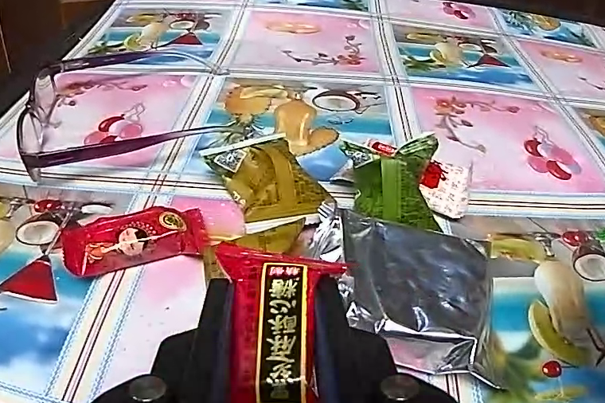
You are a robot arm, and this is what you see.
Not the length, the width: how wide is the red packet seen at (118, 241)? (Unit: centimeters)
2.4
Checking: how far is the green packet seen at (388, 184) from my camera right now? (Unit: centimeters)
21.9
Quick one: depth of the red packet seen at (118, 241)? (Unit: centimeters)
21.0
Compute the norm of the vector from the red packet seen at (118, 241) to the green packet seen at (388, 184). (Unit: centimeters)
12.5
